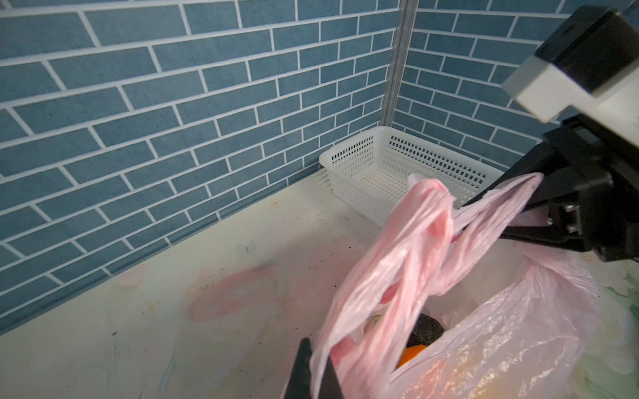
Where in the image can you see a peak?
(437, 200)

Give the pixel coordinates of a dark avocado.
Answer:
(428, 332)

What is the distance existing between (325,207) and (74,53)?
0.487 meters

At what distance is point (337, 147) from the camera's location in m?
0.580

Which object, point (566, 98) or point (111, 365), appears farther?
point (111, 365)

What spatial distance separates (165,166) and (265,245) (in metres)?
0.253

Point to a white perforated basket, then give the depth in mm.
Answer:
[380,165], 699 mm

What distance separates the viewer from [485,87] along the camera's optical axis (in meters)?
0.576

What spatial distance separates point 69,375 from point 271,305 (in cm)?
31.4

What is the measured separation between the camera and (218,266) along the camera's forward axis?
1.511 feet

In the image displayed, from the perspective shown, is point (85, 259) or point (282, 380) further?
point (85, 259)

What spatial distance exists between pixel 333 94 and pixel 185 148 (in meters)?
0.408

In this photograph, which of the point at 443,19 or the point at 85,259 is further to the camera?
the point at 443,19

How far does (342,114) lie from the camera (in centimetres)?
69.1

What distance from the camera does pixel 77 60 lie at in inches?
12.44

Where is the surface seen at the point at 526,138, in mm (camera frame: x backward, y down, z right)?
(-555, -175, 532)

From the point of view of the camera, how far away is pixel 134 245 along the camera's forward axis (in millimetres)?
493

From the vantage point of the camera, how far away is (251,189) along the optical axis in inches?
24.08

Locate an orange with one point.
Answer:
(411, 353)

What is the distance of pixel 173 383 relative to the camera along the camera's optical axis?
33.7 cm

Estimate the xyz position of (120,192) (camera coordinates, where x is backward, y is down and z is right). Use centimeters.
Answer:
(-42.8, -3.9, -36.6)
